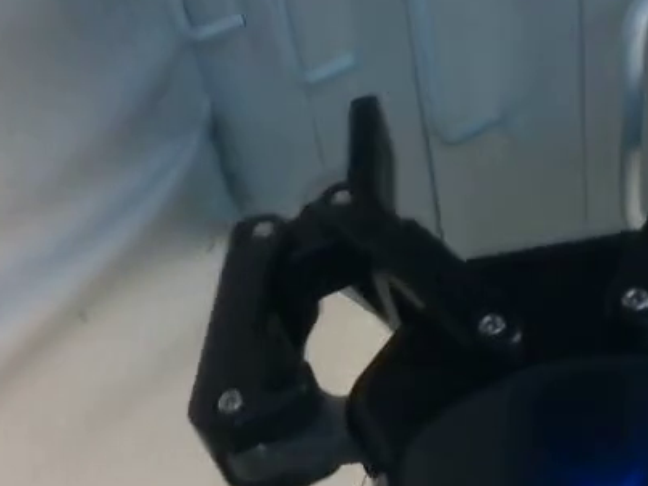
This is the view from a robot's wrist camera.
Give the depth of point (114, 401) relative to the camera. (in m) Return JSON. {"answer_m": 0.534}
Which one's further back, point (584, 137) or point (145, 462)? Return JSON. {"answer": "point (145, 462)"}
distance camera point (259, 86)
(in m) Return JSON. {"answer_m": 0.445}
Give the 3D distance separating point (584, 137) and point (486, 229). (in m) Return JSON. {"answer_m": 0.075}
please estimate depth for point (7, 235)
(in m) Return JSON. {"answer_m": 0.460}
Depth reading at point (486, 229)? (in m) Return JSON. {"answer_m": 0.355}
What's the range from the camera to point (303, 60)? (in m) Return JSON. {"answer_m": 0.401}
Distance from point (303, 60) to point (145, 462)? (in m) Return JSON. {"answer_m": 0.274}
